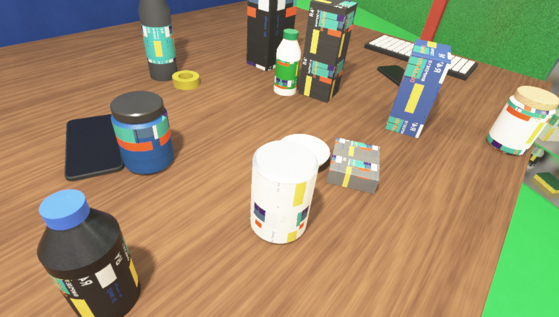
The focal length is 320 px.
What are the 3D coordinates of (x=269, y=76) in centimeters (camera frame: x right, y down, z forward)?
(-2.5, -19.8, 76.4)

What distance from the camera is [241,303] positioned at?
333mm

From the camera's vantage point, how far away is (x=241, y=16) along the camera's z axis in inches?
44.07

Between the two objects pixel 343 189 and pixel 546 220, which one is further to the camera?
pixel 546 220

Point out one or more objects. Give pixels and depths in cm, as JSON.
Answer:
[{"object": "bottle", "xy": [287, 64], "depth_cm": 65.0}, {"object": "jar", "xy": [522, 120], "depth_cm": 54.5}, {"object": "can", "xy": [282, 190], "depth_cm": 33.2}]

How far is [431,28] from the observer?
2.534 m

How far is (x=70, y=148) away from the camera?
1.599 ft

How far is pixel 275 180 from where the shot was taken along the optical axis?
1.073 ft

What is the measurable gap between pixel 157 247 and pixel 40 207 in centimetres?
16.0

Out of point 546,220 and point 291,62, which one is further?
point 546,220

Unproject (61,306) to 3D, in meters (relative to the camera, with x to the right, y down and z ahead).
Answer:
(-0.217, 0.147, 0.316)

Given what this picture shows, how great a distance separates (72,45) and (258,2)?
0.495m

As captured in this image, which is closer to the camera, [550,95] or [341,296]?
[341,296]

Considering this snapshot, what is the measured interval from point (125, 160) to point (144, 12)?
326 mm

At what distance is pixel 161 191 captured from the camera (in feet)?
1.465

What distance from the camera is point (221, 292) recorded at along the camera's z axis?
1.117 ft

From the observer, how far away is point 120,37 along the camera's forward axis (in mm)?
877

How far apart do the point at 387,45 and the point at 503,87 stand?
0.332m
